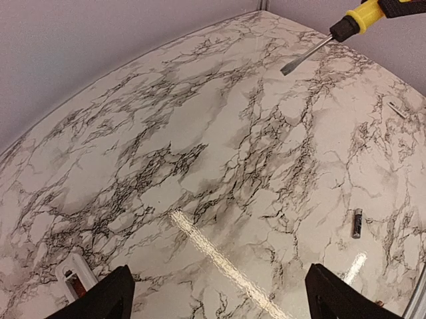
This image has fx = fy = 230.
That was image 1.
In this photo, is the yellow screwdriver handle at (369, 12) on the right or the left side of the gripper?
right
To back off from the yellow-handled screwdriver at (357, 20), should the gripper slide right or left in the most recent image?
left
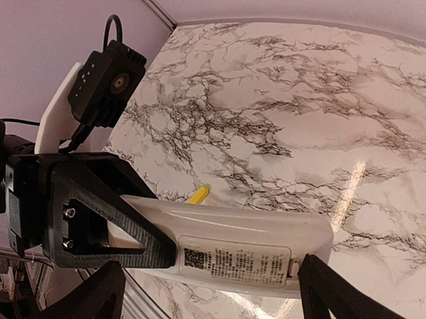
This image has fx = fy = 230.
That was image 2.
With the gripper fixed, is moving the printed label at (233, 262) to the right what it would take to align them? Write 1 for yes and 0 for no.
0
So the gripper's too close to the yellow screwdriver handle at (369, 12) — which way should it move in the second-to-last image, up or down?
down
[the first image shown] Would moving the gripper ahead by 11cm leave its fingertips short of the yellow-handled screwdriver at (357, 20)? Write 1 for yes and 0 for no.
0
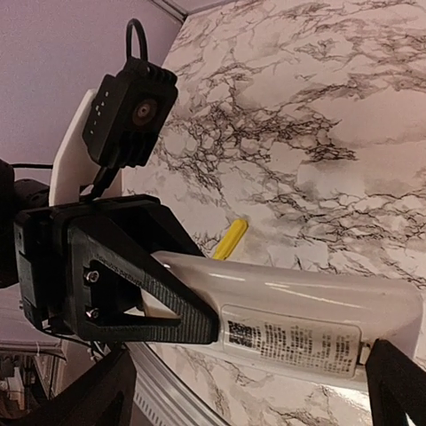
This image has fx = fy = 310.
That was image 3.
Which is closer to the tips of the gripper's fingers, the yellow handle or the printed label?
printed label
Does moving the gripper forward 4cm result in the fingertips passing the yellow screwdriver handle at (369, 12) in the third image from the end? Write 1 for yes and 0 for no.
0
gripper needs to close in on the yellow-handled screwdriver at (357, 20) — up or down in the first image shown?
up
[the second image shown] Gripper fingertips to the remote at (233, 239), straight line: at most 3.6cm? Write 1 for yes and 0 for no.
1
